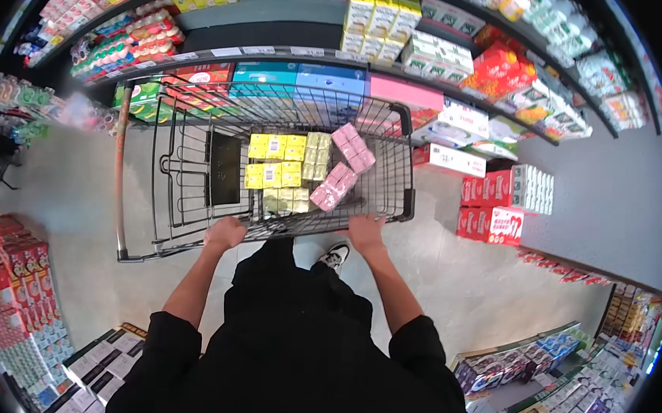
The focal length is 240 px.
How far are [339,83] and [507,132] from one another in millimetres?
790

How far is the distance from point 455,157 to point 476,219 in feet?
1.16

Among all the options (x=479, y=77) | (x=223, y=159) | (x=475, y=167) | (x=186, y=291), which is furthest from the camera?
(x=475, y=167)

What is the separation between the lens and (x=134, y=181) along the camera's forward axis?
1.03 metres

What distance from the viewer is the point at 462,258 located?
130.4 centimetres

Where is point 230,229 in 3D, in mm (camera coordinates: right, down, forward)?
(-218, 50, 486)

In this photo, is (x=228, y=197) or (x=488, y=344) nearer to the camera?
(x=228, y=197)

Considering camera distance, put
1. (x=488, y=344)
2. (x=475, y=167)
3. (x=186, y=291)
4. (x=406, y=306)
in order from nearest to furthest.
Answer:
(x=186, y=291) < (x=406, y=306) < (x=475, y=167) < (x=488, y=344)

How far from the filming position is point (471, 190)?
1176 mm

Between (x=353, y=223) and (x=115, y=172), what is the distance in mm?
575

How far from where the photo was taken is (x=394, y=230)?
4.213 feet

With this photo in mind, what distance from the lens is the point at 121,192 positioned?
381 mm

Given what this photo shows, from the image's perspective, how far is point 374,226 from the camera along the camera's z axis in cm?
54.0

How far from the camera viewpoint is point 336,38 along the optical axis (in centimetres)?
53.5

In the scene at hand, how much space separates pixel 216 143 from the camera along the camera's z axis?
63.9 centimetres

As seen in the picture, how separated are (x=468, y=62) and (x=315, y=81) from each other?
0.56 meters

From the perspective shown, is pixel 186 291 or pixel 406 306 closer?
pixel 186 291

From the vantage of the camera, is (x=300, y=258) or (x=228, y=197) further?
(x=300, y=258)

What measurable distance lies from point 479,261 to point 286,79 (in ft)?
4.99

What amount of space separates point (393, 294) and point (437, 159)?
32.85 inches

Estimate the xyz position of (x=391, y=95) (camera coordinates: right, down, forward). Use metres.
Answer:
(0.206, -0.372, 0.714)

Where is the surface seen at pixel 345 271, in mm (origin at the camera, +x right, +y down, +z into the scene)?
(77, 341, 1218)

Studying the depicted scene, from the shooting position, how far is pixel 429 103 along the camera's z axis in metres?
0.71
